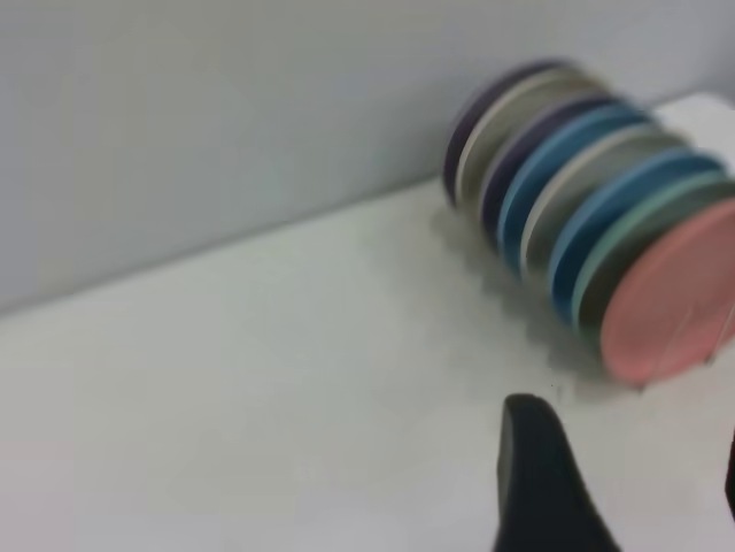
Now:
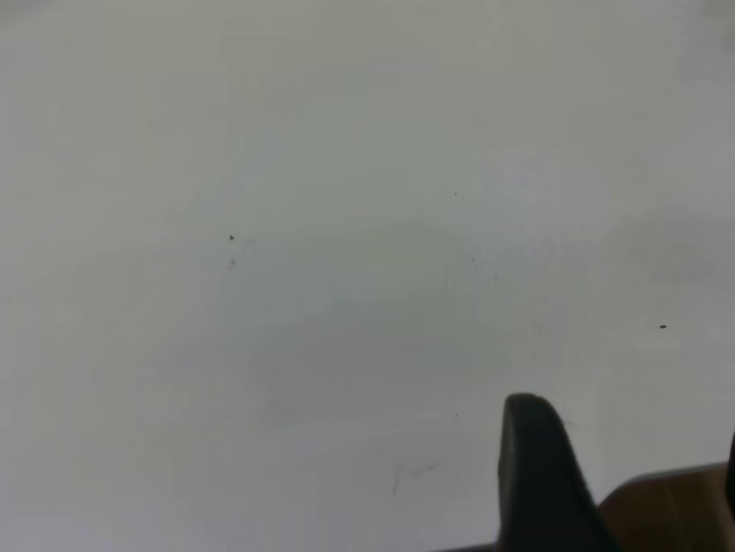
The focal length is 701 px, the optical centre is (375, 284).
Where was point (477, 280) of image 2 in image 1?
out of view
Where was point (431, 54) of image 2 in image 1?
[221, 470]
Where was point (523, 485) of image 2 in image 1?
on the gripper
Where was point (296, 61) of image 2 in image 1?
[90, 502]
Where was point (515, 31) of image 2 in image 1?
[293, 432]
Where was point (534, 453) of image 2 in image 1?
on the gripper
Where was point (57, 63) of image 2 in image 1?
out of view
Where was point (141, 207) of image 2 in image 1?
out of view
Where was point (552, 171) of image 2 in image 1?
out of view
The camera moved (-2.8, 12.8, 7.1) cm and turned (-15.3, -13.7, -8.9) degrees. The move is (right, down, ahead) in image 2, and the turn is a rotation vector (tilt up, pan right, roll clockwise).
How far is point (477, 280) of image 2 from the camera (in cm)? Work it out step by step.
In image 1: out of view, so can't triangulate
Depth ≈ 40.1 cm
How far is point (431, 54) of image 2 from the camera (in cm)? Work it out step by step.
In image 1: (221, 470)
Lens distortion: small
Without the rotation = (221, 470) rotated by (15.3, 13.7, 8.9) degrees = (382, 265)
Disparity in y = 265 − 54 = 211 px
Pixels from centre = 265 − 284 = -19 px
Depth = (focal length × move down − pixels from centre × move ahead) ÷ disparity = (701 × 12.8 − (-19) × 7.1) ÷ 211 = (8972.8 − (-134.9)) ÷ 211 = 9107.7 ÷ 211 = 43.2 cm
